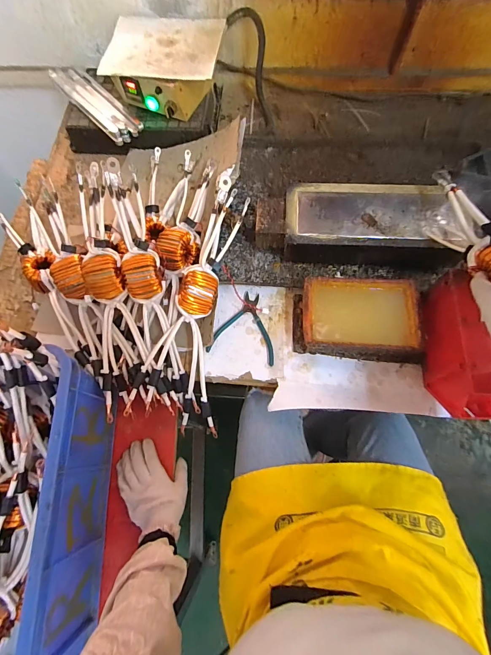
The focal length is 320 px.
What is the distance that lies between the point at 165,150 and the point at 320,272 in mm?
503

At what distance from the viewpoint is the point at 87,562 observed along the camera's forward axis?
538 mm

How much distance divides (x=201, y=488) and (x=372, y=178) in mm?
1031

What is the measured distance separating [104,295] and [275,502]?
0.475m

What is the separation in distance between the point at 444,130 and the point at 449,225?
0.399m

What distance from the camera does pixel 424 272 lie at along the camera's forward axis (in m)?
0.641

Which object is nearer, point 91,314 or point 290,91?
point 91,314

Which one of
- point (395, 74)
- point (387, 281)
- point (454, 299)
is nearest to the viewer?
point (454, 299)

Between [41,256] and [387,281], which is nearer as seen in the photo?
[387,281]

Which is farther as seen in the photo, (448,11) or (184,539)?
(184,539)

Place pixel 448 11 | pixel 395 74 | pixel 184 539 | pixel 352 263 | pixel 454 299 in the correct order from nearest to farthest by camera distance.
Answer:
pixel 454 299
pixel 352 263
pixel 448 11
pixel 395 74
pixel 184 539

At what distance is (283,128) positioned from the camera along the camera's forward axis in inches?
32.87

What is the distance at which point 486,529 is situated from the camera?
1271 millimetres

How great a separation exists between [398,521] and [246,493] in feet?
0.840

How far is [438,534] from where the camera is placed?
51.1cm

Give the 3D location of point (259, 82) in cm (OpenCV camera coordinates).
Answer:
(3.5, -60.4, 78.2)

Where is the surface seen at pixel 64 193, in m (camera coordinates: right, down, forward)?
(-0.463, -0.342, 0.809)

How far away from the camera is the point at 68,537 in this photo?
493 millimetres

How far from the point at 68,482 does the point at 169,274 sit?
395 millimetres

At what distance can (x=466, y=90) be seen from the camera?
0.852 metres

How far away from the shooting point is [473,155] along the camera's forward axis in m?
0.745

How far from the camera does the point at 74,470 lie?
51.2 cm

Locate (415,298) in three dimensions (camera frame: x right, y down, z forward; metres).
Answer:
(0.305, -0.053, 0.569)
